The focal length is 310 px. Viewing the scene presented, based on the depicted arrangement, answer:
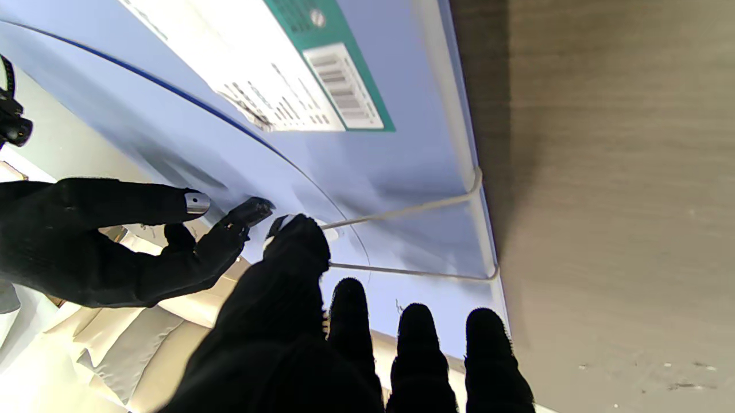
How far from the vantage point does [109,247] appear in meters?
0.17

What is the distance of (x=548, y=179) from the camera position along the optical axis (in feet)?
0.38

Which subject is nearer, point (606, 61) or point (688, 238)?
point (606, 61)

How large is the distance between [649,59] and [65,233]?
9.29 inches

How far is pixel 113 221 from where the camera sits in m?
0.17

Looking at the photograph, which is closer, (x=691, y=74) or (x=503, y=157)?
(x=691, y=74)

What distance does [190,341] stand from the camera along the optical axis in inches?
27.84

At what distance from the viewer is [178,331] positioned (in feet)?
2.40

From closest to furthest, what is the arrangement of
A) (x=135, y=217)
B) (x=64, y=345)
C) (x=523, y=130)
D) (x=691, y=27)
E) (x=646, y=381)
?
(x=691, y=27)
(x=523, y=130)
(x=135, y=217)
(x=646, y=381)
(x=64, y=345)

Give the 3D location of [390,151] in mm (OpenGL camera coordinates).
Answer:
(13, 22, -114)

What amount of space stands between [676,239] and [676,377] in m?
0.15

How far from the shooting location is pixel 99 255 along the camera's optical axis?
165 millimetres

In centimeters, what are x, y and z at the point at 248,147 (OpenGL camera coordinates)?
(-5.5, 3.4, -16.3)

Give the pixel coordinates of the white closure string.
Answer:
[414,209]

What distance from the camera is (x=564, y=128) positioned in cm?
9.8

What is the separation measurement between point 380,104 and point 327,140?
0.118 feet

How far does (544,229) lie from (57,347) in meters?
1.21

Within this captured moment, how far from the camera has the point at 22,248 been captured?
0.15 metres
